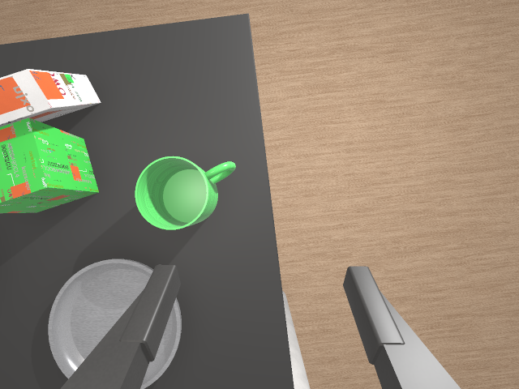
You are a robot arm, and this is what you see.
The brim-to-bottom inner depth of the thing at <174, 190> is 67 millimetres.
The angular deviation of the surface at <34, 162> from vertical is 90°.
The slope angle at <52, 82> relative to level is 90°.
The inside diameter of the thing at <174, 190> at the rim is 79 millimetres.
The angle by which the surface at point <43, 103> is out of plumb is 62°.
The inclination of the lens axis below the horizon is 86°.
